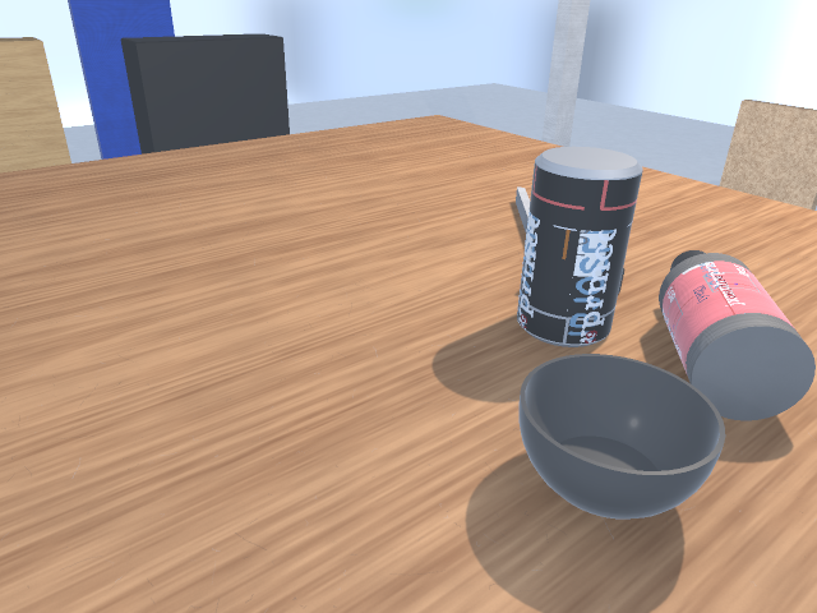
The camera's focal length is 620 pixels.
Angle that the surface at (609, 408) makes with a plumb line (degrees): 28
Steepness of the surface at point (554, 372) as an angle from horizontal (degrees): 87
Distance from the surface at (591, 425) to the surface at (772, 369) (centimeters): 10.4
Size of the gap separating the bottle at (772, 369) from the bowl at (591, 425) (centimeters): 4.0
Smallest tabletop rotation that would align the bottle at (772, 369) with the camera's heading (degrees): 9
